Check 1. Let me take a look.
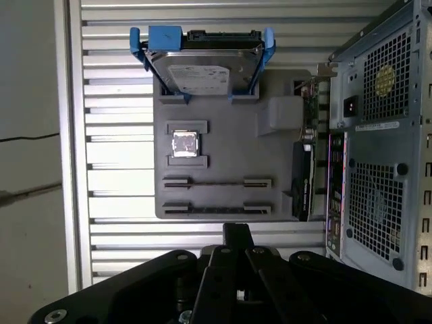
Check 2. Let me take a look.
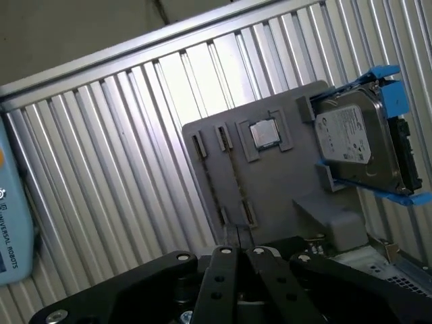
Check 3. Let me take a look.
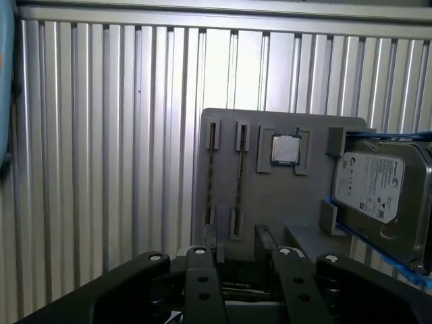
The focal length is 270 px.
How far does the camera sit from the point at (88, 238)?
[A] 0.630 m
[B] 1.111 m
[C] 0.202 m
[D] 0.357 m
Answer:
[D] 0.357 m
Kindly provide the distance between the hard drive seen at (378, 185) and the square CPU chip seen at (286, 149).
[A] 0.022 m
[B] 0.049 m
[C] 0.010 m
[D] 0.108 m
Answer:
[D] 0.108 m
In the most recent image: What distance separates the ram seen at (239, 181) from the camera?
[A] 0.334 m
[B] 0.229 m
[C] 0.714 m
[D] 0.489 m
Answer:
[A] 0.334 m
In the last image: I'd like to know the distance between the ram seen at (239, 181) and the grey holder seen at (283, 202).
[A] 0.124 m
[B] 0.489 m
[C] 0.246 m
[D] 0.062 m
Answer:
[D] 0.062 m
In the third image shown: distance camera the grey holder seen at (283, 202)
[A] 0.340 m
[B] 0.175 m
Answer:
[A] 0.340 m
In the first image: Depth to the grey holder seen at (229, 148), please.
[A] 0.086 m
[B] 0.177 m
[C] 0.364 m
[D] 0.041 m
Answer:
[C] 0.364 m
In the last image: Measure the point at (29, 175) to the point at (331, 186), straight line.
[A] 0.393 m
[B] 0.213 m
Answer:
[A] 0.393 m
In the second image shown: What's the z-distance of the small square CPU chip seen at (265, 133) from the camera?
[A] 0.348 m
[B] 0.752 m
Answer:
[A] 0.348 m
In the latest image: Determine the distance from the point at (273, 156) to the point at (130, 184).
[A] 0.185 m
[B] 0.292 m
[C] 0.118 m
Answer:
[A] 0.185 m
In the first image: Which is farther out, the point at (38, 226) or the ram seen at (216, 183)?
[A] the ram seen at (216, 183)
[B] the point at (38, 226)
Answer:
[B] the point at (38, 226)
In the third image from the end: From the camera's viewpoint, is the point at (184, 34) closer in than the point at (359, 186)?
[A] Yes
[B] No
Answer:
[B] No
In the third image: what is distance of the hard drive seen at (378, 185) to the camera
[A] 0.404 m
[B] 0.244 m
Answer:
[B] 0.244 m
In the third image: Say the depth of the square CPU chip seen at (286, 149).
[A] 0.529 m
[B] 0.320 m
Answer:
[B] 0.320 m
